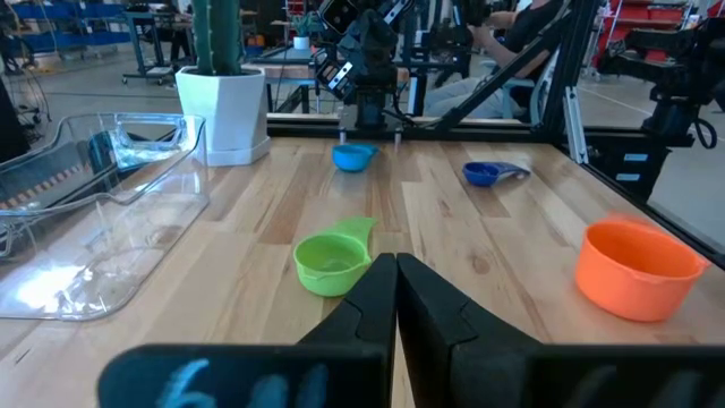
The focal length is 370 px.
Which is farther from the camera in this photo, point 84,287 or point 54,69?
point 54,69

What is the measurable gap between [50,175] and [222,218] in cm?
21.8

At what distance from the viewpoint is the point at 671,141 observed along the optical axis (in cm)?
77.9

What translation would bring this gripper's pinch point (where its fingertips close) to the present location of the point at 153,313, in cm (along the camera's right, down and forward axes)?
(-18.9, 7.1, 19.8)

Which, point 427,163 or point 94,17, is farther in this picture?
point 94,17

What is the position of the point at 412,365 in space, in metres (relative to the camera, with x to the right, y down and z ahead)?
(0.011, 0.036, 0.084)

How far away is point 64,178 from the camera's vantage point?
18.31 inches

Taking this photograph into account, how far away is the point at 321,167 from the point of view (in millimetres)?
600

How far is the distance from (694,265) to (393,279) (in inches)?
13.15

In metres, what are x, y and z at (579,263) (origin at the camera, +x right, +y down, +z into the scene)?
(0.198, 0.052, 0.337)

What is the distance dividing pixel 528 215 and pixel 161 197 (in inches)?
19.00

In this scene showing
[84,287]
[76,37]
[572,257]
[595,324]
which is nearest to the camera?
[595,324]

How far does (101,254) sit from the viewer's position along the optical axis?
0.377 meters

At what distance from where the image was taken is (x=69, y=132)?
470 millimetres

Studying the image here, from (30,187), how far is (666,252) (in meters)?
0.660

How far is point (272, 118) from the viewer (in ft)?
2.591

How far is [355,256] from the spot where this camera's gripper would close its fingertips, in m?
0.241

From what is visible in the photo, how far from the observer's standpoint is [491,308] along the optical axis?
1.045ft

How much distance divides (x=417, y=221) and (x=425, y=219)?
1.1cm

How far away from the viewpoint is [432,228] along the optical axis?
0.434 meters

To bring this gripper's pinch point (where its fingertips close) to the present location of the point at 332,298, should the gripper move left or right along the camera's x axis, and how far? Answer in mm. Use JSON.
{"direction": "left", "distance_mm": 39}

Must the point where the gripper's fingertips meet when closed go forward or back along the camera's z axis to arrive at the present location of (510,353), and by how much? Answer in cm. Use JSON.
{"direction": "back", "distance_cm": 6.7}

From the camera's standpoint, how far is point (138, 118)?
485mm

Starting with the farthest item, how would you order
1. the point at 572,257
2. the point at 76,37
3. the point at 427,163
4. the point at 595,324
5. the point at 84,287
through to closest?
the point at 76,37, the point at 427,163, the point at 572,257, the point at 84,287, the point at 595,324

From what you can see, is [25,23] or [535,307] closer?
[535,307]

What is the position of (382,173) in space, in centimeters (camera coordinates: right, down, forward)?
(2.7, -5.2, 57.9)

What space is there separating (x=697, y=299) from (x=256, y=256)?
420mm
